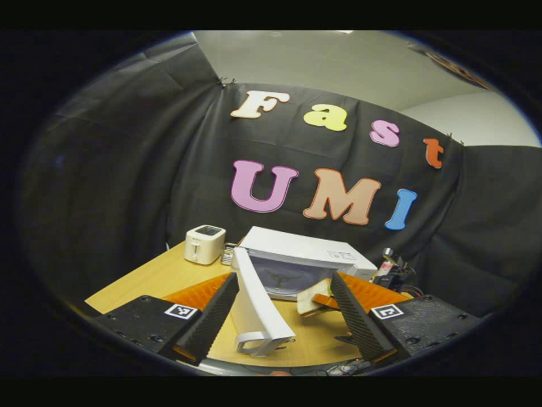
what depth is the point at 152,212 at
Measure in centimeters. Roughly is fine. 76
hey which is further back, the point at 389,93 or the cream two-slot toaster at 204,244 point at 389,93
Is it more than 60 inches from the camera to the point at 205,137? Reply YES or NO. NO
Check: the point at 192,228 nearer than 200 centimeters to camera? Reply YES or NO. YES
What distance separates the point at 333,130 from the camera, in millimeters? 763
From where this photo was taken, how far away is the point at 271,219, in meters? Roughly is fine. 0.87
